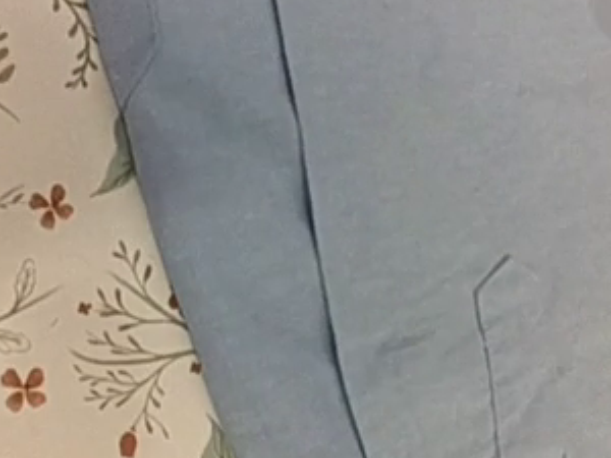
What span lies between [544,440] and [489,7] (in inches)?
7.00

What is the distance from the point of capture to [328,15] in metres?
0.236

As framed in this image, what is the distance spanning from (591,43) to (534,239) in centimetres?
9.6

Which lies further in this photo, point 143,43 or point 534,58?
point 534,58

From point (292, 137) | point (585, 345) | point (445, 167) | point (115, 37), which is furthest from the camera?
point (585, 345)

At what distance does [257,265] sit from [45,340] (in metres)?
0.070

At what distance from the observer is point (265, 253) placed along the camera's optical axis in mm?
221

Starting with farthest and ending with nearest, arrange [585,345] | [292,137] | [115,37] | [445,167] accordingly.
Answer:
[585,345], [445,167], [292,137], [115,37]

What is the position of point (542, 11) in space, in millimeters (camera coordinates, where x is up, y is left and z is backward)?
(93, -101, -274)

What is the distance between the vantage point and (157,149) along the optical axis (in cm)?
20.9

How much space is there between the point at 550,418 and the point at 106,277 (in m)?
0.183

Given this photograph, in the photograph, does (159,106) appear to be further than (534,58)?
No

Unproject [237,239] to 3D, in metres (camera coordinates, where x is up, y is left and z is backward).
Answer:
(-0.003, 0.021, -0.217)

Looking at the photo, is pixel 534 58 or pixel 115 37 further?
pixel 534 58

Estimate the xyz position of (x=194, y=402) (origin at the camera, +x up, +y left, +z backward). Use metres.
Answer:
(-0.054, 0.035, -0.210)

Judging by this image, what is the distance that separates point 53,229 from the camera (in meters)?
0.197

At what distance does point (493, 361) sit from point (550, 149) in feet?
0.296

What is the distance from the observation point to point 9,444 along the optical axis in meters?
0.187

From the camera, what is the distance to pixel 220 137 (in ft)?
0.712

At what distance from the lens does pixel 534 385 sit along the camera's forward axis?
0.263m

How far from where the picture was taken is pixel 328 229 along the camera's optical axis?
231 mm

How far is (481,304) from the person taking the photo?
0.255 m

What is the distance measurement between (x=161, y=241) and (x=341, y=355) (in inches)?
2.80
